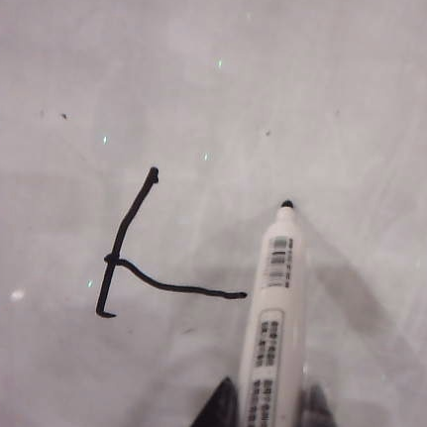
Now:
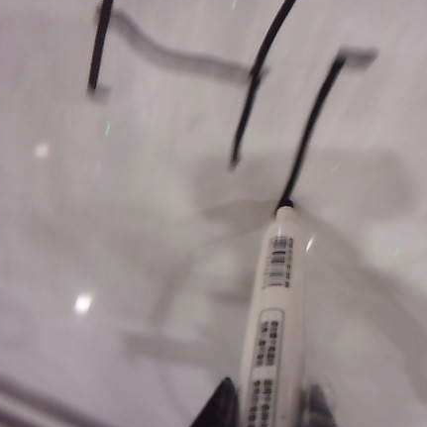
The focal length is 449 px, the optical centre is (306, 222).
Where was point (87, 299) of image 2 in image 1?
out of view
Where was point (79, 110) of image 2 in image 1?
[87, 325]
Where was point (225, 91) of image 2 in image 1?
[214, 304]
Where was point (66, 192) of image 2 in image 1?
[70, 394]
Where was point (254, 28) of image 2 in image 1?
[236, 258]
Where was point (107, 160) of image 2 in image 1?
[109, 365]
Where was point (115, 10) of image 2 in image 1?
[123, 250]
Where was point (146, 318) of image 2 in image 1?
out of view
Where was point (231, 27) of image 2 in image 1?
[218, 258]
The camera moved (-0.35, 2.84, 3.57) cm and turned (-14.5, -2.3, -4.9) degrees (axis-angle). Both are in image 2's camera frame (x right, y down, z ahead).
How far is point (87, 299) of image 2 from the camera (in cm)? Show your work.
In image 1: out of view, so can't triangulate
Depth by eye ≈ 22.9 cm
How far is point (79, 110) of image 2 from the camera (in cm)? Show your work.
In image 1: (87, 325)
Lens distortion: small
With the camera's turn undone = (87, 325) rotated by (14.5, 2.3, 4.9) degrees = (110, 191)
Parallax in y = 191 − 110 = 81 px
Pixels from centre = 191 − 222 = -31 px
Depth = (focal length × move down − pixels from centre × move ahead) / parallax = (449 × 2.84 − (-31) × 3.57) / 81 = (1275.16 − (-110.67)) / 81 = 1385.83 / 81 = 17.1 cm
